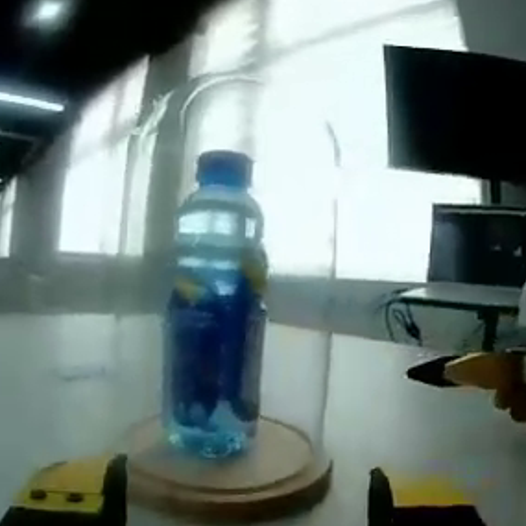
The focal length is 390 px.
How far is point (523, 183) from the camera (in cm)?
83.5
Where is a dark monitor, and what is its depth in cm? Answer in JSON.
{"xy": [480, 117], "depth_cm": 84.7}
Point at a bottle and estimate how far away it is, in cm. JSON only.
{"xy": [215, 322], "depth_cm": 24.5}
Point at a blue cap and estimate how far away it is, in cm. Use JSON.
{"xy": [227, 168], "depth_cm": 25.6}
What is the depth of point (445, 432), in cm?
35.5
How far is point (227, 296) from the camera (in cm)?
24.5
